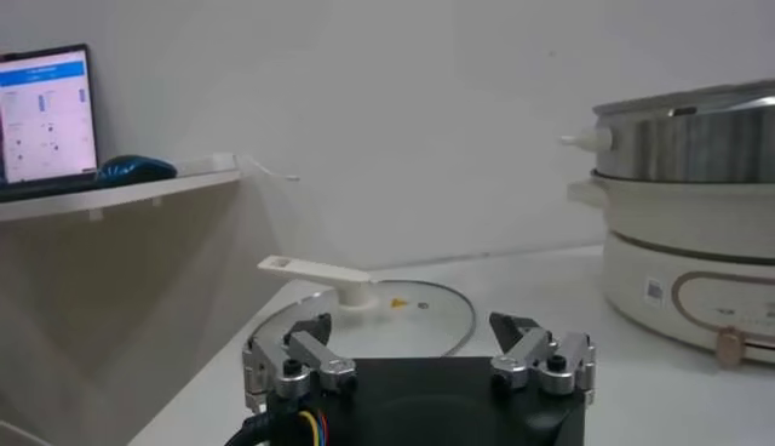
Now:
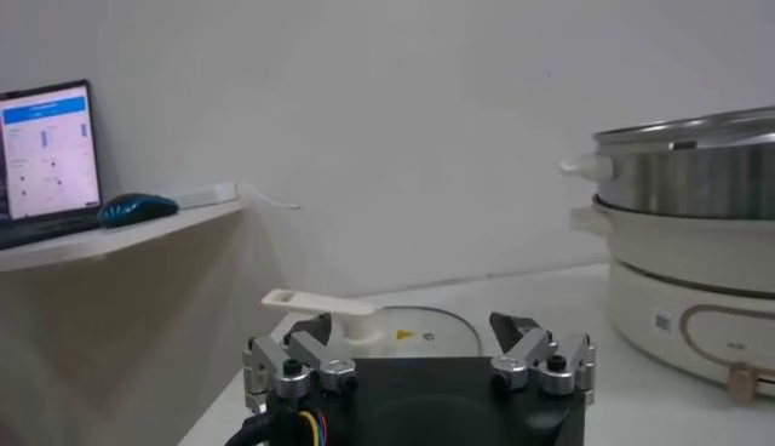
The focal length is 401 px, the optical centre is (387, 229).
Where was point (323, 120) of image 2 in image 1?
[324, 92]
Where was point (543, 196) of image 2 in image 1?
[542, 176]
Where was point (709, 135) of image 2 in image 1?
[708, 100]
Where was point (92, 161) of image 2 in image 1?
[90, 127]
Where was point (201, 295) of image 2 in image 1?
[198, 265]
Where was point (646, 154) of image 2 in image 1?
[645, 122]
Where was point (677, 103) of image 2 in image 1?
[680, 85]
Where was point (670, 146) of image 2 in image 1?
[670, 112]
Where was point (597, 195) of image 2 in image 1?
[595, 169]
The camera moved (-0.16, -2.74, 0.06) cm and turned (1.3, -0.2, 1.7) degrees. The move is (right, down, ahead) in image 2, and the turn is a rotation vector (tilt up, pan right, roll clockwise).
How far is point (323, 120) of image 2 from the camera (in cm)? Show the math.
Match in image 1: (324, 92)
Lens distortion: small
Corrected for the turn = (324, 92) rotated by (-1.3, 0.2, -1.7) degrees = (322, 104)
Shift in y = 104 - 120 = -16 px
Pixels from centre = 104 - 229 = -125 px
Depth = (focal length * move down - pixels from centre * move ahead) / shift = (401 * (-2.74) - (-125) * 0.06) / (-16) = (-1098.74 - (-7.5)) / (-16) = -1091.24 / (-16) = 68.2 cm
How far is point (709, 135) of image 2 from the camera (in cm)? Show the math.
Match in image 1: (708, 100)
Lens distortion: small
Corrected for the turn = (708, 100) rotated by (-1.3, 0.2, -1.7) degrees = (704, 100)
Shift in y = 100 - 135 = -35 px
Pixels from centre = 100 - 229 = -129 px
Depth = (focal length * move down - pixels from centre * move ahead) / shift = (401 * (-2.74) - (-129) * 0.06) / (-35) = (-1098.74 - (-7.74)) / (-35) = -1091 / (-35) = 31.2 cm
